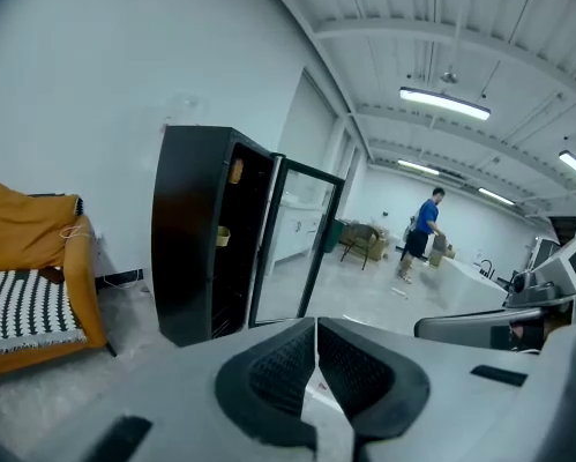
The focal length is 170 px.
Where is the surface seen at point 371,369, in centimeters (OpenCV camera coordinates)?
(3.3, 5.9, 5.7)

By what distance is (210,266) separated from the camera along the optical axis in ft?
1.949

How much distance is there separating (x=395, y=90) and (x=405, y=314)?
10.611ft

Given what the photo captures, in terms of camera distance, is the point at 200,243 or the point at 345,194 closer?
the point at 200,243

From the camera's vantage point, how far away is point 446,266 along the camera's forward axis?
2340mm

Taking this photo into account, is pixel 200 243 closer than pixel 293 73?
Yes

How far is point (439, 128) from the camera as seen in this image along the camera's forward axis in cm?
209.3

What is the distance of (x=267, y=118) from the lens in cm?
157.4

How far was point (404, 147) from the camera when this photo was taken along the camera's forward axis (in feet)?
12.112

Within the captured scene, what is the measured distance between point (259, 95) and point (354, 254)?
9.480ft

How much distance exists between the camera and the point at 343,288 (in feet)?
6.228

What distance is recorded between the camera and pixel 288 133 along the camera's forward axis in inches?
83.93

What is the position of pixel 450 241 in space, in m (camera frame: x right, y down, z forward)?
(4.572, 0.298, 3.676)

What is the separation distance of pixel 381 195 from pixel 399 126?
6.698 feet

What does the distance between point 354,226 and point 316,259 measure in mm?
2170

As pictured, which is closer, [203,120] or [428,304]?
[203,120]

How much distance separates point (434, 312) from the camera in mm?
1612

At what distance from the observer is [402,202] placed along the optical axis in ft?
13.930

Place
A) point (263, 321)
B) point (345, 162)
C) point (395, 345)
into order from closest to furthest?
1. point (395, 345)
2. point (263, 321)
3. point (345, 162)

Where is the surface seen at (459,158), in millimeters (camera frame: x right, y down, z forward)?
(3990, -1776, 2779)

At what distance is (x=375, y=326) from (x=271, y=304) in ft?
3.189

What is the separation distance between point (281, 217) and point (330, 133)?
3071 millimetres

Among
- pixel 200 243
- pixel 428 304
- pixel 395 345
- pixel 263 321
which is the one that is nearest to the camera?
pixel 395 345
